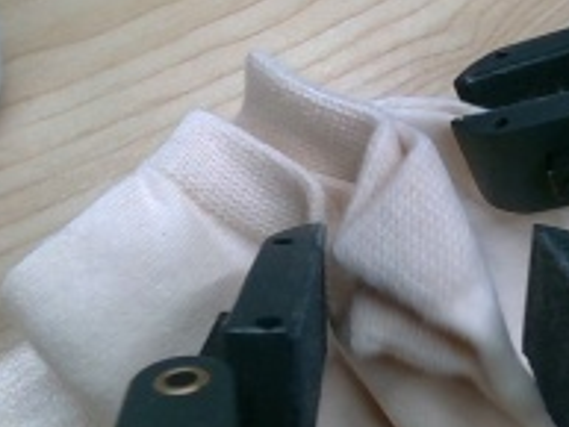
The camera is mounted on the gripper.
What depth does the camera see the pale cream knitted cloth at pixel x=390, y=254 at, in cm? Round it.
Around 9 centimeters.
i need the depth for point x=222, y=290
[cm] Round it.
Around 10 centimeters.
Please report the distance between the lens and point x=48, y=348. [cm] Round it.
Around 9 centimeters.
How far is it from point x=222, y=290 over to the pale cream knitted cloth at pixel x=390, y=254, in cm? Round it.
Around 3 centimeters.
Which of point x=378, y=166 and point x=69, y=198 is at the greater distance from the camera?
Point x=69, y=198.
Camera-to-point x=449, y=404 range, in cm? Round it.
Around 10 centimeters.
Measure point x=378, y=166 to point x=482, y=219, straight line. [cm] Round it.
Around 5 centimeters.
